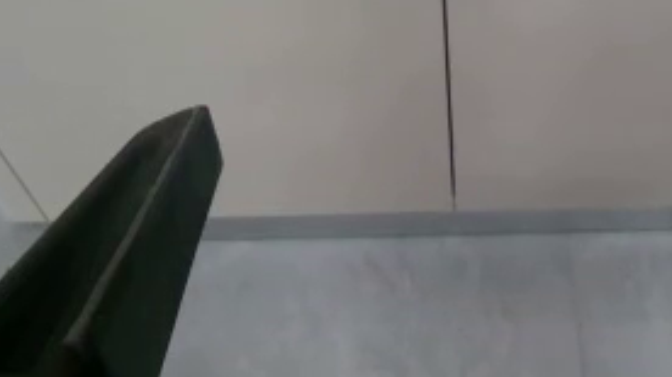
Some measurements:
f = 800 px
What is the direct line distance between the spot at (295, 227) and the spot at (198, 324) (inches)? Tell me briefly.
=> Just about 5.8 inches.
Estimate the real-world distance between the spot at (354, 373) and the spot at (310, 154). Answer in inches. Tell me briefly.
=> ~9.6 inches
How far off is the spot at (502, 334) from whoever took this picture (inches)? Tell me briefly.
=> Somewhere near 32.5 inches.
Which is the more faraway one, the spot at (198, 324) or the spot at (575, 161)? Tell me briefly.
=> The spot at (198, 324) is further.
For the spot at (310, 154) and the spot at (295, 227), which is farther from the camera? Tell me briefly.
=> The spot at (295, 227) is the farther one.
